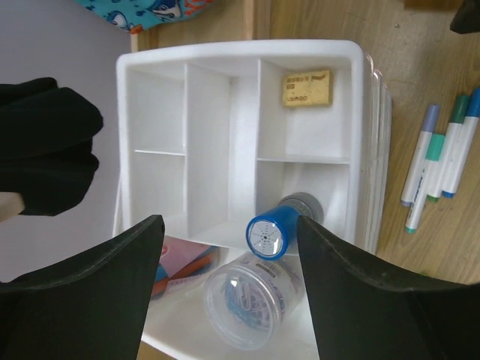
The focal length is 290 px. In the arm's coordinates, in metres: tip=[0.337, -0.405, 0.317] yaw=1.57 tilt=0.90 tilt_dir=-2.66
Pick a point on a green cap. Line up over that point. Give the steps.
Green cap: pixel (457, 118)
Going straight down, the gripper lands at: (267, 206)
Error right in the image: about 0.119 m
Error up in the image: about 0.070 m
Image right, in the arm's axes = (cos(yaw), sin(yaw)) = (cos(1.57), sin(1.57)) = (0.001, 1.000)
Image up, in the arm's axes = (-sin(yaw), cos(yaw)) = (-1.000, 0.001)
Move = error right * image right + error up * image up = 0.119 * (0.001, 1.000) + 0.070 * (-1.000, 0.001) = (-0.070, 0.119) m
New position = tip + move = (0.337, -0.405) + (-0.070, 0.119) = (0.267, -0.286) m
Distance to move = sqrt((-0.070)^2 + 0.119^2) = 0.138 m
Lined up before the move (within 0.02 m)? 0.138 >= 0.02, so no
